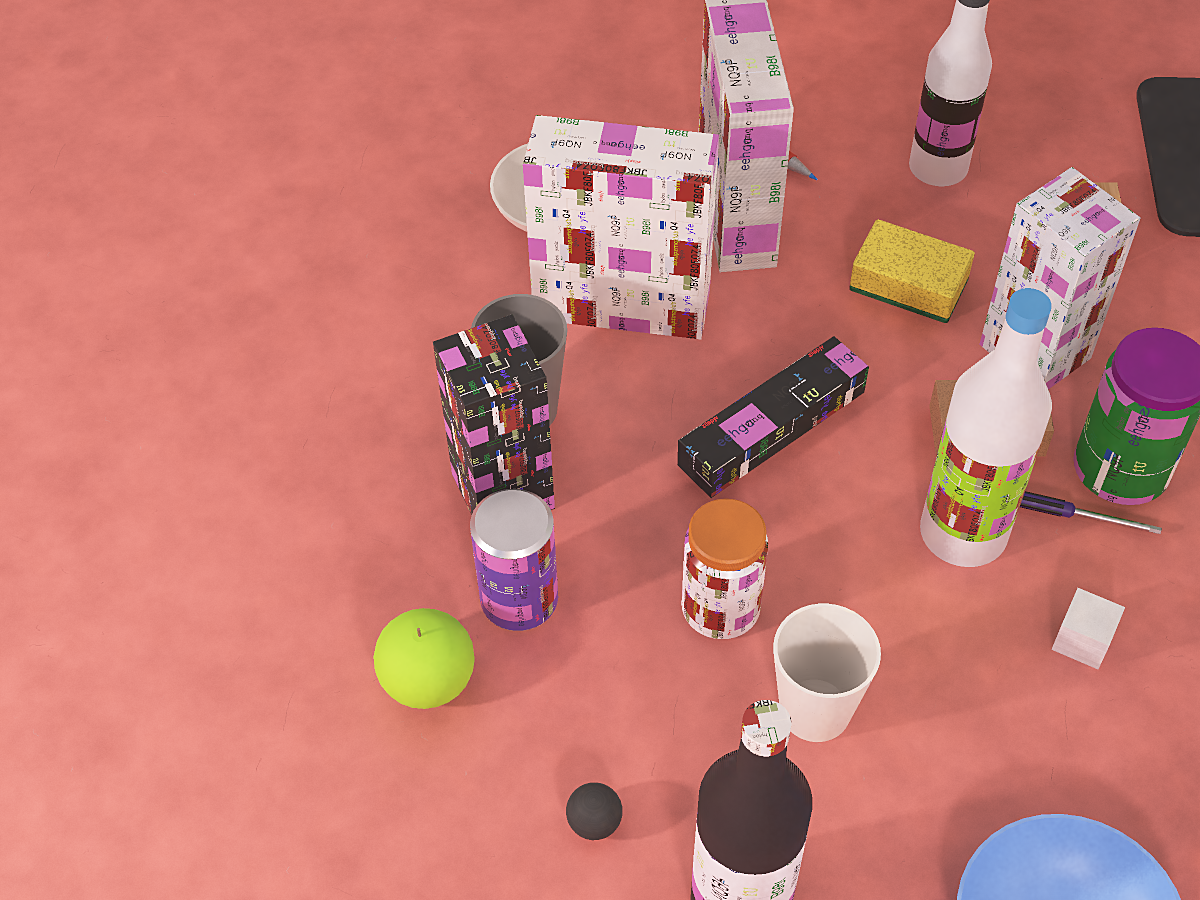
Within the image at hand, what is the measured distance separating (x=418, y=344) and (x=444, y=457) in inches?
5.28

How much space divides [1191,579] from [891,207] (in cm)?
48.2

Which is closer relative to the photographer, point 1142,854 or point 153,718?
point 1142,854

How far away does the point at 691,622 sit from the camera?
142.3 cm

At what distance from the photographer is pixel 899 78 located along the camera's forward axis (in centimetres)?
181.6

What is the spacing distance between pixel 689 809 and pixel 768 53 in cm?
66.9

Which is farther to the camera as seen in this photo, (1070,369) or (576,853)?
(1070,369)

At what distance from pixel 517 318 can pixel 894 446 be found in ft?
1.168

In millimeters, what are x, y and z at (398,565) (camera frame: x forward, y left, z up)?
(1474, 173, -99)

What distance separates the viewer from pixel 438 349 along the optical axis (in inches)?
53.90

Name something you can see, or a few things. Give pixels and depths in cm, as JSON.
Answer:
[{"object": "jar", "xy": [1140, 417], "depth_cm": 139.8}, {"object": "cube", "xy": [1088, 628], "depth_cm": 138.4}]

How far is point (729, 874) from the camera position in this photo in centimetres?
116.3

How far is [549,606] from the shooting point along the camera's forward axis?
4.672ft

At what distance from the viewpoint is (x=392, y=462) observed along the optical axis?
1.537 meters

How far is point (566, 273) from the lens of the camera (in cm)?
156.8

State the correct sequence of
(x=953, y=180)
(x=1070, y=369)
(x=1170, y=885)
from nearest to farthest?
1. (x=1170, y=885)
2. (x=1070, y=369)
3. (x=953, y=180)

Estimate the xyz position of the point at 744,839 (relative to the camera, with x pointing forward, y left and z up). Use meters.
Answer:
(1.119, -0.094, -0.254)

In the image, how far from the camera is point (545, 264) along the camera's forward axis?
5.128 ft
